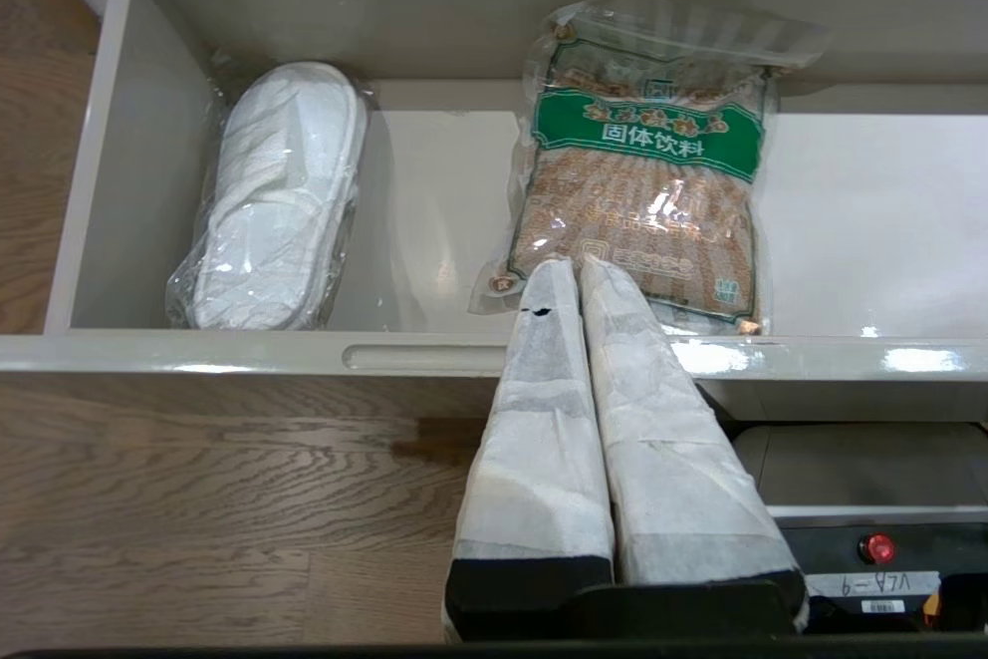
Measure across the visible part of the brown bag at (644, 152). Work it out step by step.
True span ≈ 19.1 cm
Opposite edges: (528, 126), (754, 178)
Span in the image = √((754 − 528)² + (178 − 126)²) = 232 px
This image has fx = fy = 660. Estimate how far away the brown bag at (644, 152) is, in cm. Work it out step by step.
Depth = focal length × true span ÷ span in the image = 660 × 19.1 ÷ 232 = 54.3 cm
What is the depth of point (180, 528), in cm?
86.5
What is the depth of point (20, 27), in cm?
107.2
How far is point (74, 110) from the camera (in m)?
1.033
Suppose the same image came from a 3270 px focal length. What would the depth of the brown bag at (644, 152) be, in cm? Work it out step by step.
Depth = focal length × true span ÷ span in the image = 3270 × 19.1 ÷ 232 = 269.2 cm
